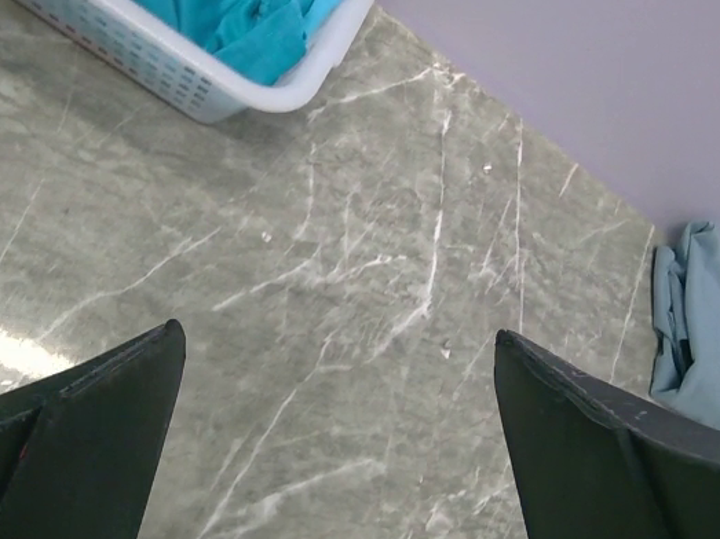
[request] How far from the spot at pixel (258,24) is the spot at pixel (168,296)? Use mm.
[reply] 173 millimeters
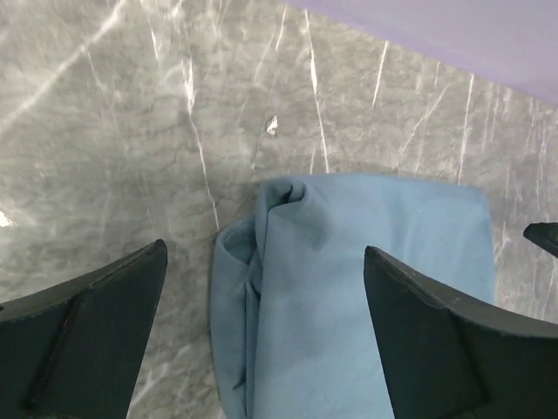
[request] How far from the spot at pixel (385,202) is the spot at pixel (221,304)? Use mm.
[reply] 142 millimeters
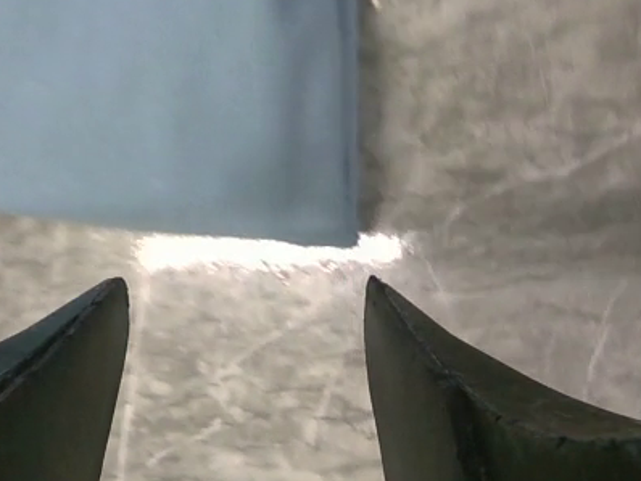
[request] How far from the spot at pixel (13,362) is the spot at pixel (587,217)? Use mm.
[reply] 144 millimeters
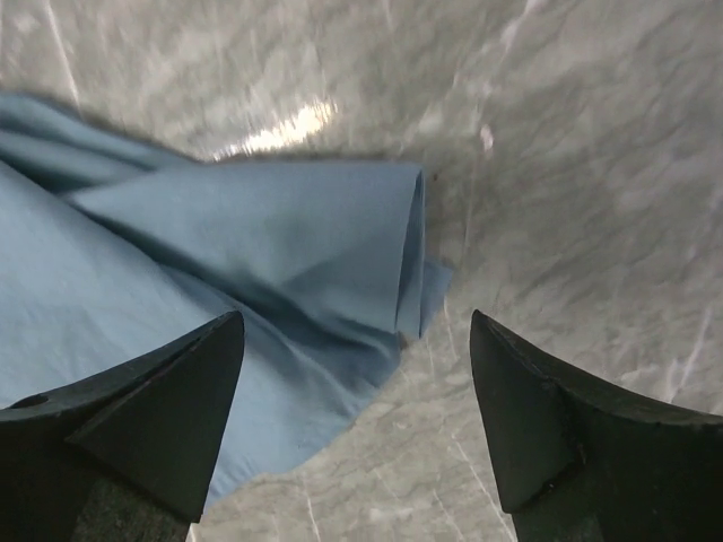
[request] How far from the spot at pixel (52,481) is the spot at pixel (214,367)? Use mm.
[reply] 59 millimeters
